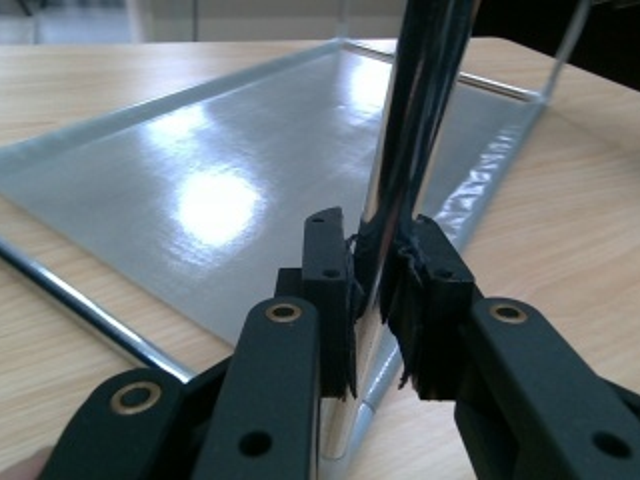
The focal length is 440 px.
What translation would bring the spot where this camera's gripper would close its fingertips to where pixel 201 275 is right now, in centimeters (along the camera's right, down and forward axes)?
(-7.0, 1.5, 10.4)

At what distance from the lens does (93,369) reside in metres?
0.168

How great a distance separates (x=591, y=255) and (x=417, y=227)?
222 millimetres

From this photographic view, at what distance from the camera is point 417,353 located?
0.084 metres

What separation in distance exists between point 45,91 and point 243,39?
4.621 feet

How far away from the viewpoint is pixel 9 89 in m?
0.356

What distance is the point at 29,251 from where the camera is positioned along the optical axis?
214mm

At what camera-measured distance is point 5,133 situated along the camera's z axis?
0.301 meters

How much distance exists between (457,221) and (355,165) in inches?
3.43

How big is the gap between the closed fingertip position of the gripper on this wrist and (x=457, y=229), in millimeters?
176

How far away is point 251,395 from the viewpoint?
56 millimetres

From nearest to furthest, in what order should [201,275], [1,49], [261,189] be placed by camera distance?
[201,275], [261,189], [1,49]

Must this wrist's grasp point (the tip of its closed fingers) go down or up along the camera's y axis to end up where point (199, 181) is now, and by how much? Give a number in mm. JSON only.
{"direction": "up", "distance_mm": 40}

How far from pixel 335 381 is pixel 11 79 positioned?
0.428 metres

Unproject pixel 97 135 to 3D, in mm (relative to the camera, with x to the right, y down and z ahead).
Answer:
(-160, -75, 312)

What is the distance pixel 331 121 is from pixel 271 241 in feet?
0.575

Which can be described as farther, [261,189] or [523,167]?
[523,167]

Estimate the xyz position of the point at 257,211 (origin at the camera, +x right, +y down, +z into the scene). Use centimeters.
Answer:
(-3.8, -1.7, 26.3)

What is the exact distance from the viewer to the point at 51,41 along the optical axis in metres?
2.330

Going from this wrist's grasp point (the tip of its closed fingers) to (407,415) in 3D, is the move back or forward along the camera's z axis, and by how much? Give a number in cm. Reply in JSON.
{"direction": "forward", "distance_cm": 5.6}

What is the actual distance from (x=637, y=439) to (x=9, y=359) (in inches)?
7.80

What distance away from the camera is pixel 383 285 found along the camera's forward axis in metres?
0.092

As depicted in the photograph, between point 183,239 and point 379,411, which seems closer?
point 379,411

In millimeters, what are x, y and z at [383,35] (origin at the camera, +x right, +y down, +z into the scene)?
(279, -906, 1910)

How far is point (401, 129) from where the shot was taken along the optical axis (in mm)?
75

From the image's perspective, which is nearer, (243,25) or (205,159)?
(205,159)

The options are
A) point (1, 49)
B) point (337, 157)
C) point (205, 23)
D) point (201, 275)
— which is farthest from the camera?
point (205, 23)
